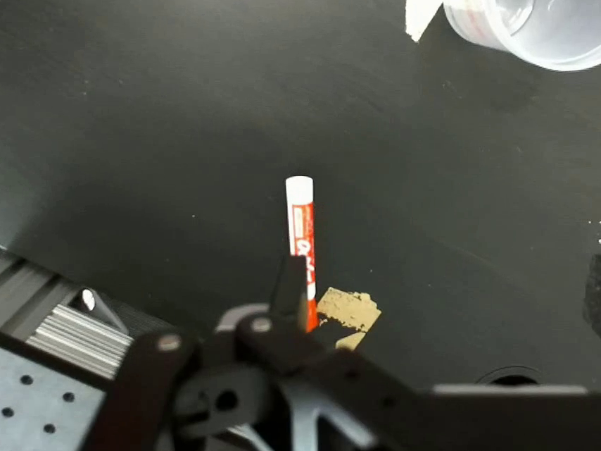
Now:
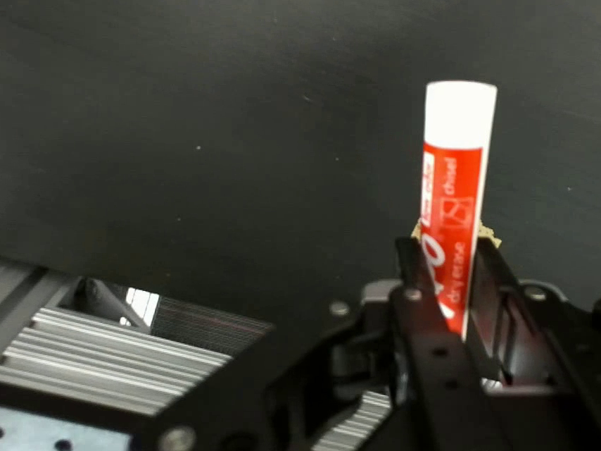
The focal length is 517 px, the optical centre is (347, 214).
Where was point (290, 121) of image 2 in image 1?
[252, 210]
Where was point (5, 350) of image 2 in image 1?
[37, 328]
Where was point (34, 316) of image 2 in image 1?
[54, 309]
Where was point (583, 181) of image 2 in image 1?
[436, 281]
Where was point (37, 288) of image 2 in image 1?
[55, 290]
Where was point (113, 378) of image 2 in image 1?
[103, 358]
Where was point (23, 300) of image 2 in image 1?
[46, 297]
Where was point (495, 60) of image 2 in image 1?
[388, 197]
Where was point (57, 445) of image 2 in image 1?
[65, 395]
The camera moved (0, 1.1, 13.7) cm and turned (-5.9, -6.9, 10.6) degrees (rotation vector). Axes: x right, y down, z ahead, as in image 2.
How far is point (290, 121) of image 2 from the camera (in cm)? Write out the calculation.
Match in image 1: (252, 210)
Lens distortion: small
With the camera's turn undone = (252, 210) rotated by (5.9, 6.9, -10.6) degrees = (311, 169)
Disparity in y = 169 - 121 = 48 px
Pixels from centre = 169 - 214 = -45 px
Depth = (focal length * move down - pixels from centre * move ahead) / disparity = (517 * 1.1 - (-45) * 13.7) / 48 = (568.7 - (-616.5)) / 48 = 1185.2 / 48 = 24.7 cm
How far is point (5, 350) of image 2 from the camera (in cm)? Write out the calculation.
Match in image 1: (37, 328)
Lens distortion: small
With the camera's turn undone = (37, 328) rotated by (5.9, 6.9, -10.6) degrees = (140, 313)
Disparity in x = 140 - 5 = 135 px
Pixels from centre = 140 - 347 = -207 px
Depth = (focal length * move right - pixels from centre * move ahead) / disparity = (517 * 0 - (-207) * 13.7) / 135 = (0 - (-2835.9)) / 135 = 2835.9 / 135 = 21.0 cm
